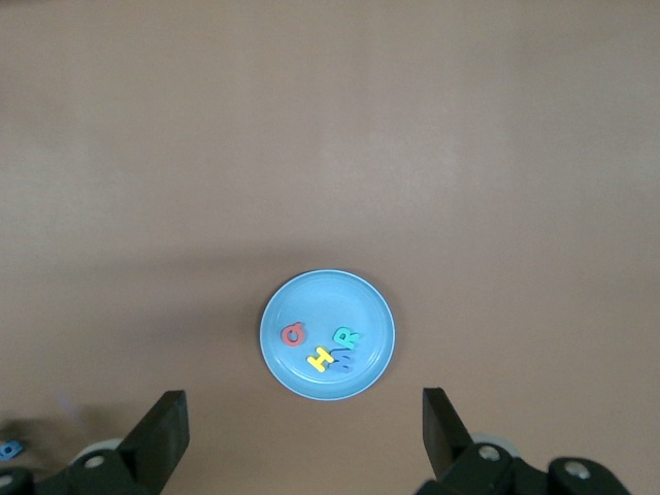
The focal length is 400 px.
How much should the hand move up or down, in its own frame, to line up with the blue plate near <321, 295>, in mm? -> down by 59 millimeters
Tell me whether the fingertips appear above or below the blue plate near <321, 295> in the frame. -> below
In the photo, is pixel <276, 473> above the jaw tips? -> no
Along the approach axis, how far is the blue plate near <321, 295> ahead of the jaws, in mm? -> 428 millimeters
